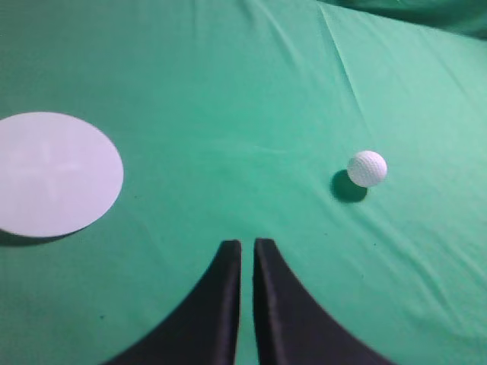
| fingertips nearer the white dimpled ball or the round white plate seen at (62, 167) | The round white plate. |
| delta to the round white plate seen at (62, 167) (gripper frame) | Left: 6.2 inches; down: 1.5 inches; forward: 7.7 inches. |
